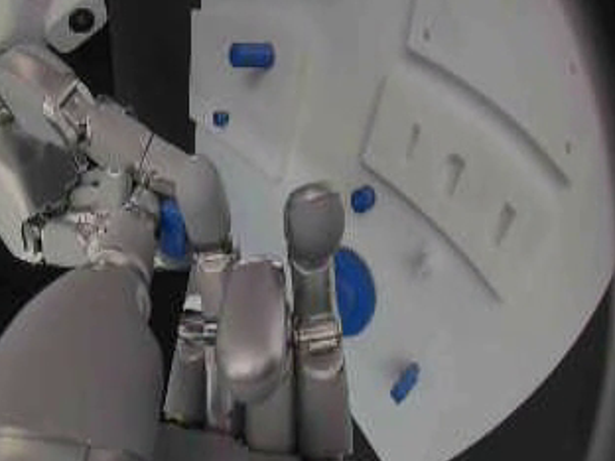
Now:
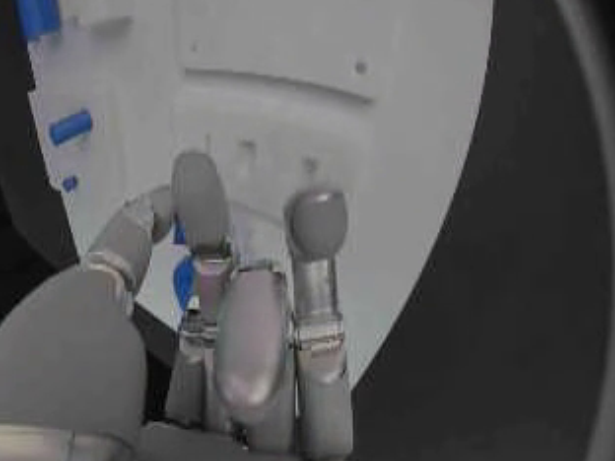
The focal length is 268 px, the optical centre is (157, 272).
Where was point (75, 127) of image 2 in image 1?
[261, 56]
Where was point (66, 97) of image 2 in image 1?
[243, 25]
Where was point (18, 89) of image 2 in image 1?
[178, 2]
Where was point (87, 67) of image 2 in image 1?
[281, 3]
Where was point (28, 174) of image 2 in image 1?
[160, 95]
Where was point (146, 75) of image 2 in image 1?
[357, 38]
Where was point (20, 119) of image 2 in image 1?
[168, 35]
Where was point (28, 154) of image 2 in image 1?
[167, 75]
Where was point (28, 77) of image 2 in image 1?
out of view
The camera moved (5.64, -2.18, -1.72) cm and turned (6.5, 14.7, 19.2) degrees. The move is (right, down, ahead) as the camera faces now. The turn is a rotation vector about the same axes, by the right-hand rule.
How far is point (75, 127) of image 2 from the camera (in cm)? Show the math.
Match in image 1: (261, 56)
Lens distortion: too large to triangulate
Estimated depth ≈ 20.5 cm
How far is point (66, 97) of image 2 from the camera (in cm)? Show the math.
Match in image 1: (243, 25)
Lens distortion: too large to triangulate
Estimated depth ≈ 22.4 cm
